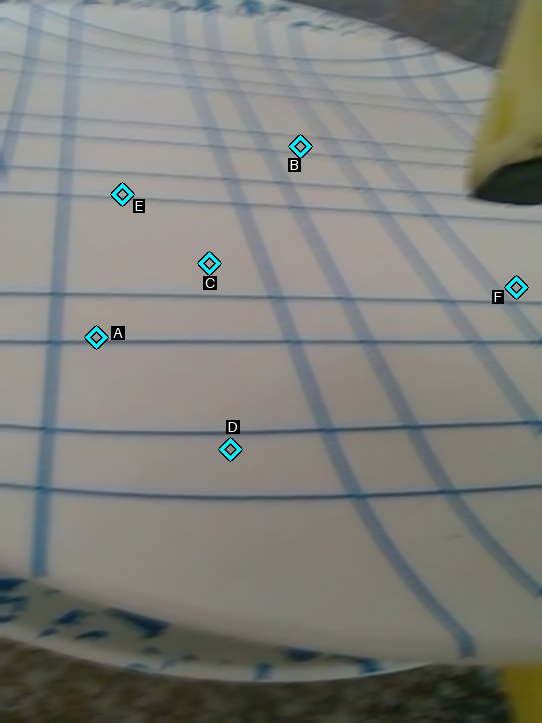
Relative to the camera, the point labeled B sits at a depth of one hundred ninety-eight millimetres.
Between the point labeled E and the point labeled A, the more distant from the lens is the point labeled E.
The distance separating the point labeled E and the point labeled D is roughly eighty-five millimetres.
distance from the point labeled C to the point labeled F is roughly seventy-eight millimetres
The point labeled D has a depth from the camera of one hundred nine millimetres.
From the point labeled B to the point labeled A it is one hundred one millimetres.
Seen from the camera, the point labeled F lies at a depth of one hundred sixty-nine millimetres.
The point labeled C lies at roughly one hundred fifty-three millimetres from the camera.
